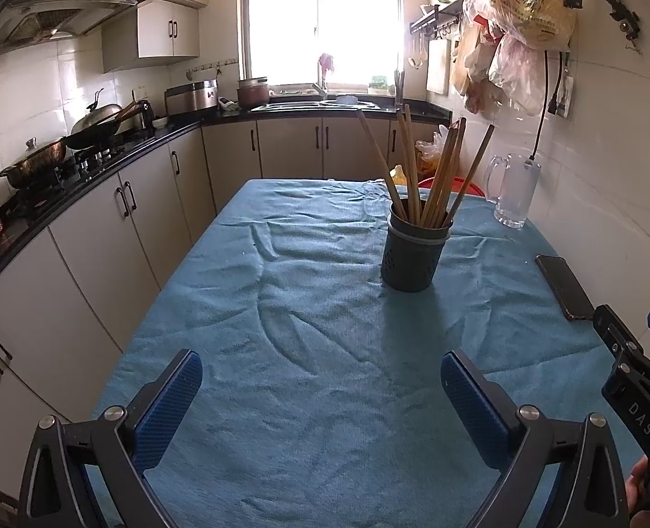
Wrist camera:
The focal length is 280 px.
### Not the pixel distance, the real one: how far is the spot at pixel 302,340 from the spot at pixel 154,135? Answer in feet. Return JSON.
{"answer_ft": 5.0}

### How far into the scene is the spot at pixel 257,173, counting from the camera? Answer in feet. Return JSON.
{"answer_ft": 5.4}

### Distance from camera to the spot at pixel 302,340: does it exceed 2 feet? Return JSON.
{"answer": false}

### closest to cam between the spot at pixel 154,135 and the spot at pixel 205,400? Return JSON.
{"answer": "spot at pixel 205,400"}

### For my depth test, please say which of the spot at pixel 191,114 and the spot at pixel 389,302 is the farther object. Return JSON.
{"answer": "spot at pixel 191,114"}

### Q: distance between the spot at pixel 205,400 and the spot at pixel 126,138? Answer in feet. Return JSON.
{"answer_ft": 5.7}

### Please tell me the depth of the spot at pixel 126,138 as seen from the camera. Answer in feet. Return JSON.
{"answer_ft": 4.2}

